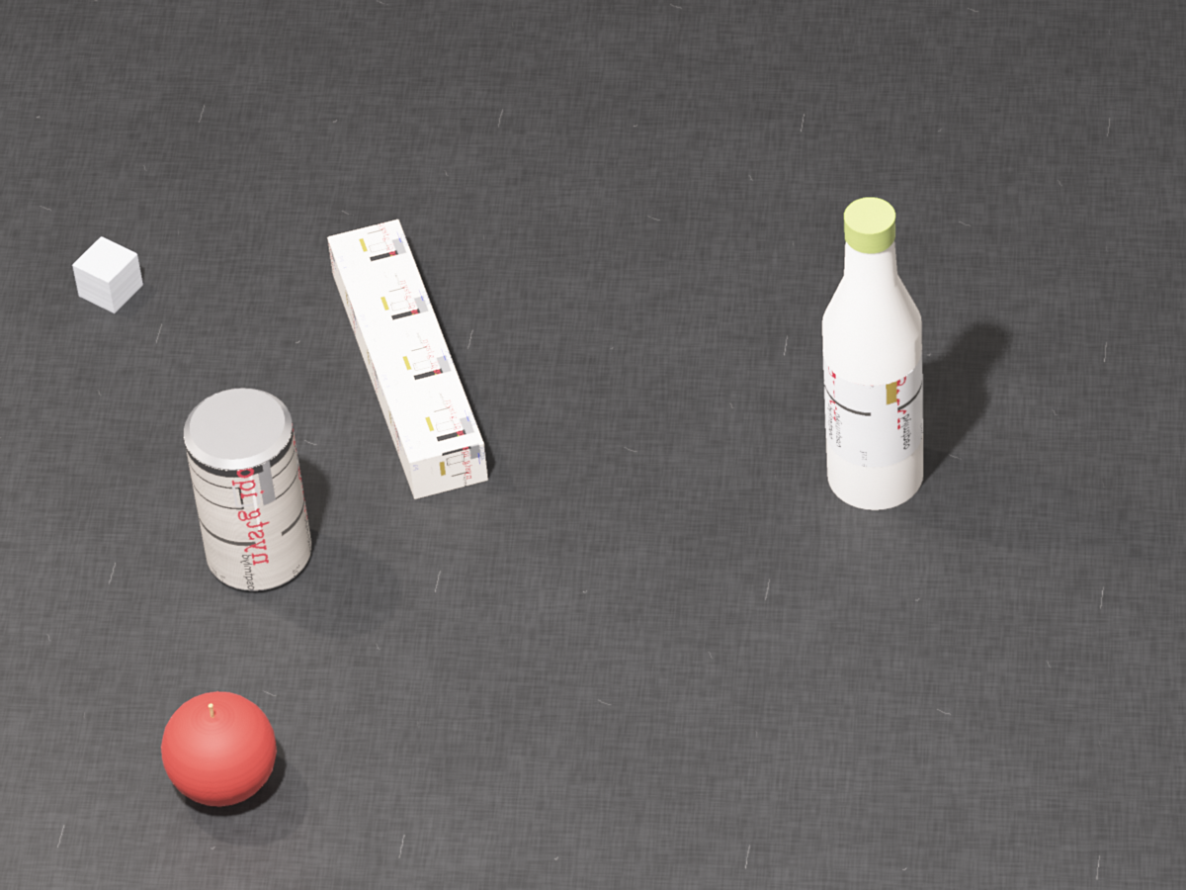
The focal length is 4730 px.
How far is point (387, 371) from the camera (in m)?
3.007
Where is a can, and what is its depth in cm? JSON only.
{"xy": [248, 489], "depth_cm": 286.3}
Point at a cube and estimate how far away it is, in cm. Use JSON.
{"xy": [108, 275], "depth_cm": 308.7}
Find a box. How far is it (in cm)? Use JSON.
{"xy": [407, 360], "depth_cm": 301.2}
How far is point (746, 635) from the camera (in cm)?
289.2
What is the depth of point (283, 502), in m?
2.888
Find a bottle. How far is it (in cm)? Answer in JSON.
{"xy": [873, 369], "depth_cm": 285.7}
